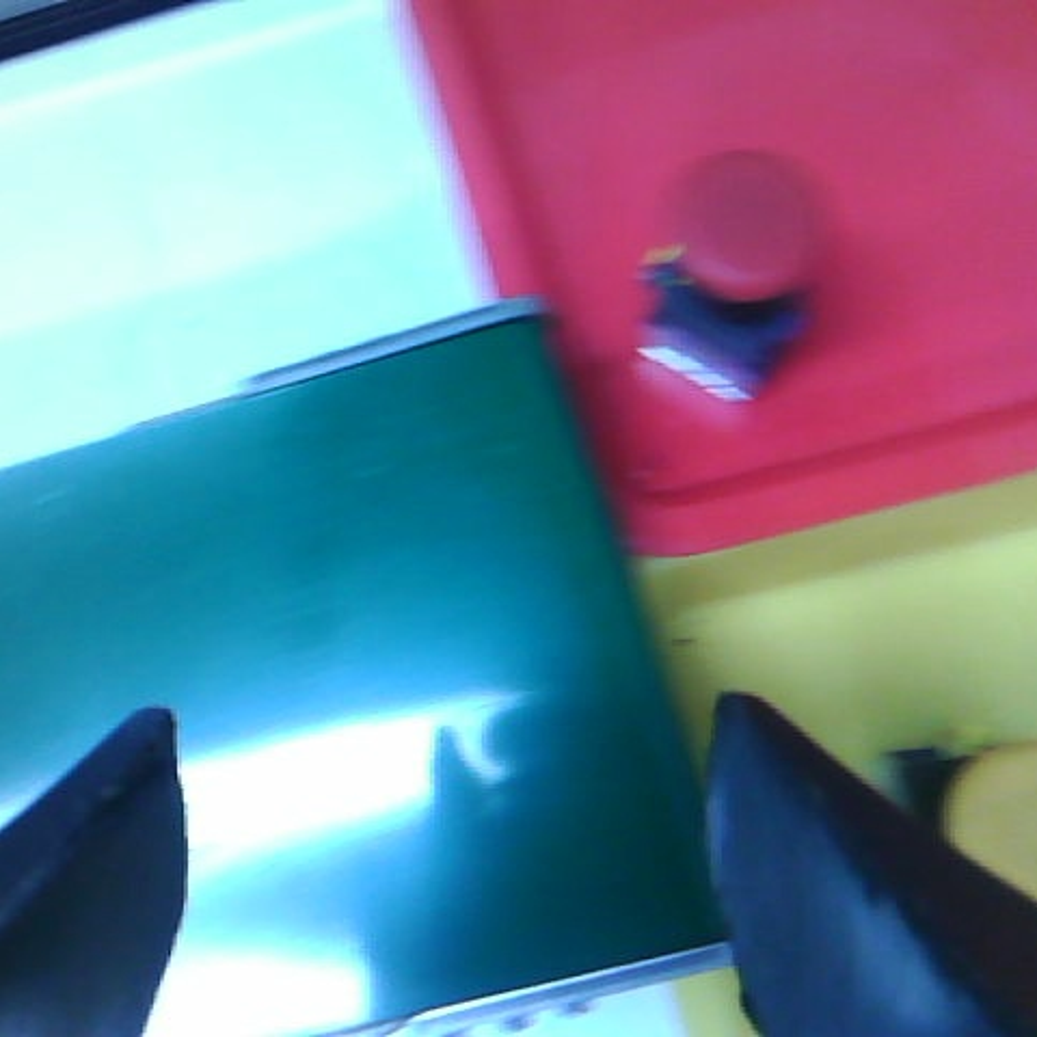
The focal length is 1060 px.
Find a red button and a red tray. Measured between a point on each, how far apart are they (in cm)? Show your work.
Red button: pixel (746, 204), depth ~ 26.1 cm
Red tray: pixel (962, 130), depth ~ 34.2 cm
Difference in the image plane ~ 10.2 cm
Depth difference = 34.2 - 26.1 = 8.1 cm
Total distance = sqrt(difference in the image plane**2 + depth difference**2) = sqrt(10.2**2 + 8.1**2) = 13.0 cm
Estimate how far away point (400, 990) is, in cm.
23.3
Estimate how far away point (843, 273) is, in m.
0.332
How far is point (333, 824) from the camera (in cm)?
24.3
